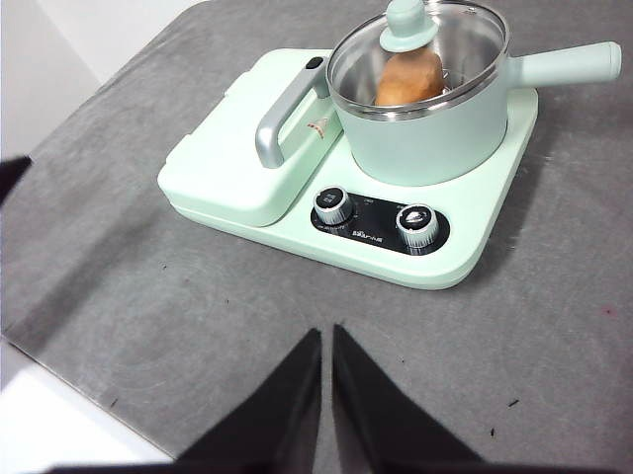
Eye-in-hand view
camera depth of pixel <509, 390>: 0.337 m
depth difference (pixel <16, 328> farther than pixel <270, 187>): 0.118 m
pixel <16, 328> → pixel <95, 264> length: 0.117 m
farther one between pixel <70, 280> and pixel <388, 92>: Pixel <70, 280>
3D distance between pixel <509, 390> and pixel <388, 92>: 0.260 m
